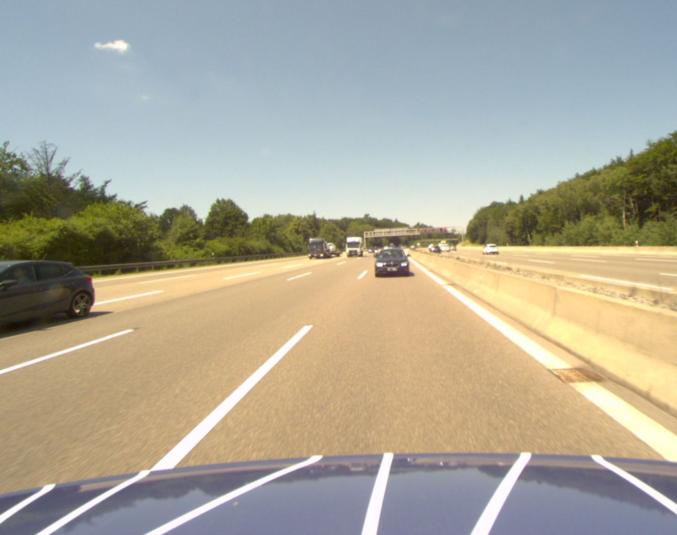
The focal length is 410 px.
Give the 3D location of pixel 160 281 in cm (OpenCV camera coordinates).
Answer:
(-962, 69, 2416)

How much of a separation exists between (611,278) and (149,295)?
61.3 ft

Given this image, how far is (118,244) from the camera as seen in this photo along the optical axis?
130 feet

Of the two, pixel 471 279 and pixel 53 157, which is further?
pixel 53 157

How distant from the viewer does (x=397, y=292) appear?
14.2m

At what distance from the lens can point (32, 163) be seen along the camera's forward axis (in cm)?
5419

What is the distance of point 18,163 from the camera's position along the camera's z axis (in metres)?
49.7

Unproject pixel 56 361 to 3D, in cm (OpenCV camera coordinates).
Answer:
(-435, 146, 712)

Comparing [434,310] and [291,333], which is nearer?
[291,333]

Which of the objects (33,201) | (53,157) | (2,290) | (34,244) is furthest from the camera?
(53,157)

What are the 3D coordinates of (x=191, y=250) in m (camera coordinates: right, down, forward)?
(-17.59, -2.21, 52.99)

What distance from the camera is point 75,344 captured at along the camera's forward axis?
8371 millimetres

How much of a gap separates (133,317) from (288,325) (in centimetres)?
469

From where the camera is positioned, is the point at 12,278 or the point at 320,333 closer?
the point at 320,333

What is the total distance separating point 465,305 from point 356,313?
303 cm

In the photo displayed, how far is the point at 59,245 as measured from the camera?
33.0 metres

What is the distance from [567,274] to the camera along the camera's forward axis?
18326 millimetres

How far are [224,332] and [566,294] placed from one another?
680cm

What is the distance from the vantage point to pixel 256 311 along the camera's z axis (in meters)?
11.2

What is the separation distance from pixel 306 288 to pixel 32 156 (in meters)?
55.2

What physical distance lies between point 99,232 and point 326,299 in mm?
30089

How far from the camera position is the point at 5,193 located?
50.5 meters

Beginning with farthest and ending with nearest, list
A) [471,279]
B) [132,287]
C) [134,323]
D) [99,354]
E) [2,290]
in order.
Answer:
[132,287] > [471,279] > [134,323] > [2,290] > [99,354]
